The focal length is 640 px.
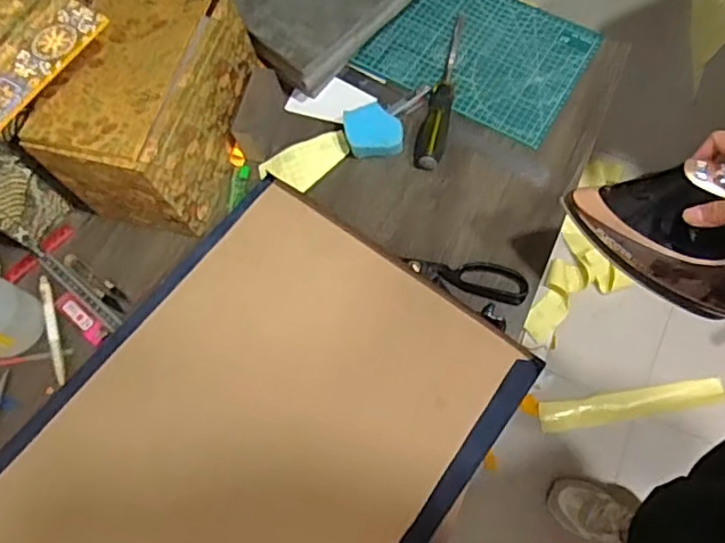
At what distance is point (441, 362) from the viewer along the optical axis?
0.677 metres

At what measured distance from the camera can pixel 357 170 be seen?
2.623 ft

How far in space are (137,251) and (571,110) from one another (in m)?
0.592

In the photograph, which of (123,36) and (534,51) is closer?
(123,36)

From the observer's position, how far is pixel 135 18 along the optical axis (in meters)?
0.728

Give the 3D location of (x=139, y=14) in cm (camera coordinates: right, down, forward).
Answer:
(-23.9, -28.2, 72.9)

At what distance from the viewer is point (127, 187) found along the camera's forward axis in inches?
28.30

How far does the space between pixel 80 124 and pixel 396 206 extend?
34.5 centimetres

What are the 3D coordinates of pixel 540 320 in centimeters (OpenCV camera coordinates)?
(40.6, 11.2, 141.3)

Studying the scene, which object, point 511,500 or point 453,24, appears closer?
point 453,24

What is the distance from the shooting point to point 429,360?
0.680 metres

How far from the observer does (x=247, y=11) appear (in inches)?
32.22

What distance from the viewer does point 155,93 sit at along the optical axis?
69.0 cm

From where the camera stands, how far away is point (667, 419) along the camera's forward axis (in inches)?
51.57

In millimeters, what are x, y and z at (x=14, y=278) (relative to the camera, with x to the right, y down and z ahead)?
(-396, 6, 812)

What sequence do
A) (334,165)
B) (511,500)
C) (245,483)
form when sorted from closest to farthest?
1. (245,483)
2. (334,165)
3. (511,500)

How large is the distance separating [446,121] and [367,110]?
0.330 feet

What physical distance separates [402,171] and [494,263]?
0.167 meters

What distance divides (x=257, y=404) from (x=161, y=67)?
14.42 inches

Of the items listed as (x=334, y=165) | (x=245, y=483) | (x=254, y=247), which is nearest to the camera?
(x=245, y=483)

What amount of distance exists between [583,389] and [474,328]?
32.78 inches

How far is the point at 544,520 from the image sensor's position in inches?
52.27

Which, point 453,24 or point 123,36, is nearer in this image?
point 123,36
